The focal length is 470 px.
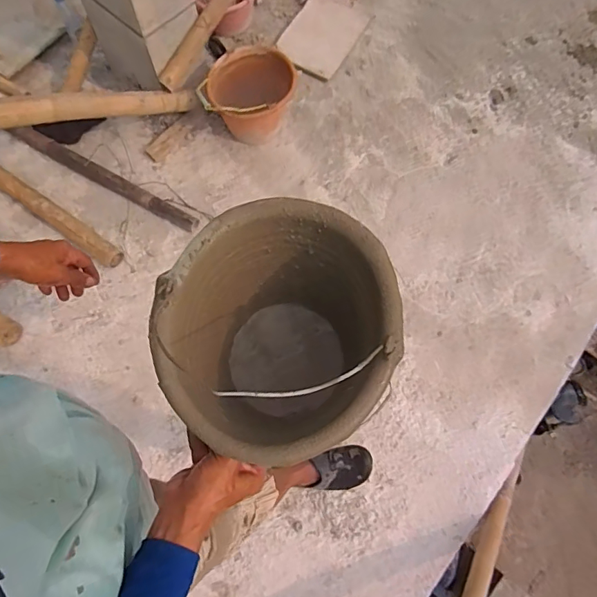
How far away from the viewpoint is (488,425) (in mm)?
1358

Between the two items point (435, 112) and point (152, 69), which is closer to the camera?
point (152, 69)

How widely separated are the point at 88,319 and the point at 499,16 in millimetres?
1780

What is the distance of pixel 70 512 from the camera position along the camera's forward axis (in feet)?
1.149

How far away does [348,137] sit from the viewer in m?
1.643

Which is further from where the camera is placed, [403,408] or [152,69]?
[152,69]

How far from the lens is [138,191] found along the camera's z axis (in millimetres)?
1514

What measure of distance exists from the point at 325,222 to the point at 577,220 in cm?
141.2

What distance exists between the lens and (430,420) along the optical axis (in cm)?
135.6

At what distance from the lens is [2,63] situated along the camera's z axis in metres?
1.656

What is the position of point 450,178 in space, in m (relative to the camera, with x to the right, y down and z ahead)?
(0.497, -0.388, 1.600)

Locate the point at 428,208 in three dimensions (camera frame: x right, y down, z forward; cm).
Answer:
(42.1, -28.8, 157.5)

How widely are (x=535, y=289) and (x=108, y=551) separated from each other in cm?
144.5

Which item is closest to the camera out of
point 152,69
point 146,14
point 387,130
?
point 146,14

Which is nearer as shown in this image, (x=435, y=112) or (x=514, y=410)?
(x=514, y=410)

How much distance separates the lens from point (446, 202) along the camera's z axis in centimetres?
158.2

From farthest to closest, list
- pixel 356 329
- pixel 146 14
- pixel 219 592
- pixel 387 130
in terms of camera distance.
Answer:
pixel 387 130 > pixel 146 14 > pixel 219 592 > pixel 356 329

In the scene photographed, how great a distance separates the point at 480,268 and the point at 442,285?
5.45 inches

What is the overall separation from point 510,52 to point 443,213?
26.99 inches

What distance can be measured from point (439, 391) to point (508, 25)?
1.353m

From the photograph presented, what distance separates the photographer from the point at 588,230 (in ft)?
5.182

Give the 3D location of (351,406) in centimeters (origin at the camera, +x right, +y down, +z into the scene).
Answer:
(4.8, 10.1, 42.9)

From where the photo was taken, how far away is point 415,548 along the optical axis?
48.52 inches
